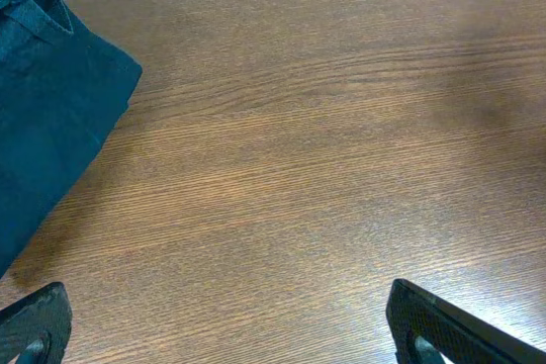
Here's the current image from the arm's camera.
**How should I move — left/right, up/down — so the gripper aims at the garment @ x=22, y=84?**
Roughly 4.7 inches left and 1.6 inches up.

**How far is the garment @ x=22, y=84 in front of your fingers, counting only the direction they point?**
Approximately 4.8 inches.

